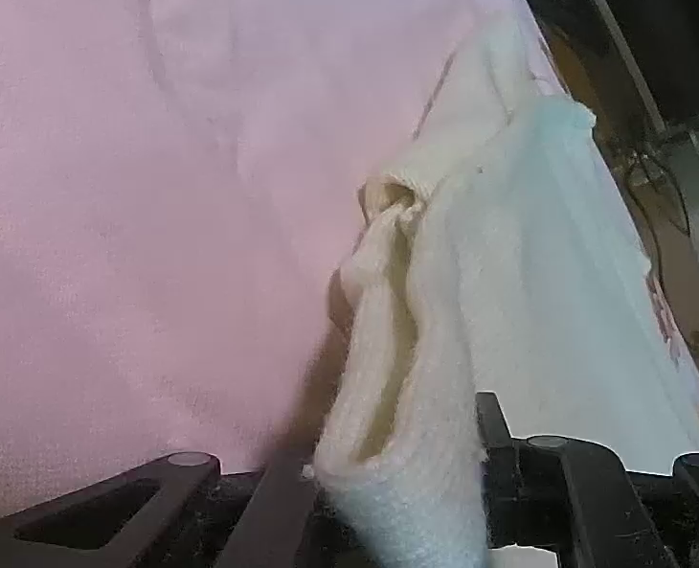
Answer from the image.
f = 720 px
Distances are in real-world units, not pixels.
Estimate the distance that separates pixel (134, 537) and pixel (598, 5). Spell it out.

Eighty centimetres

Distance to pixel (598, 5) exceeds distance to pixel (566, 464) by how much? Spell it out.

Sixty-four centimetres

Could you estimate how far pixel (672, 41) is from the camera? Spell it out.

Seventy-two centimetres

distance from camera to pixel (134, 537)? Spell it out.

Eight centimetres

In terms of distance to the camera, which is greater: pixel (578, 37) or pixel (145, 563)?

Pixel (578, 37)

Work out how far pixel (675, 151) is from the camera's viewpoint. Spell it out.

Ninety centimetres

